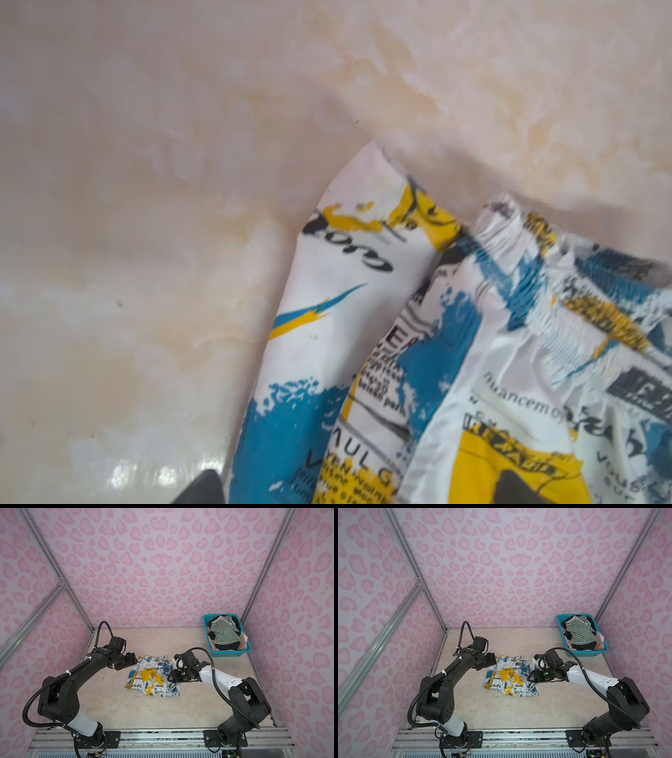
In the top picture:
Moving forward 0.02 m along where it's aimed, does the hand stay short of the cloth at (436, 355)? (Y/N)
Y

Gripper pointing at the cloth at (436, 355) with under 0.02 m of offset from its axis? (Y/N)
N

